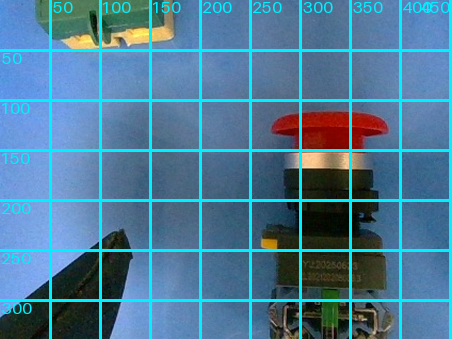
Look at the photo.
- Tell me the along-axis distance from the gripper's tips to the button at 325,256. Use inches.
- 0.6 inches
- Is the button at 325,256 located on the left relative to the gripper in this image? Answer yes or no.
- no
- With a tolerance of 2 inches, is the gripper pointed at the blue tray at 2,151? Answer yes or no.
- no
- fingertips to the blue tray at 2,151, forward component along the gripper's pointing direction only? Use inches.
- 2.9 inches
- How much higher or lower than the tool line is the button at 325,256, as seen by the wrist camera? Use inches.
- down 0.8 inches
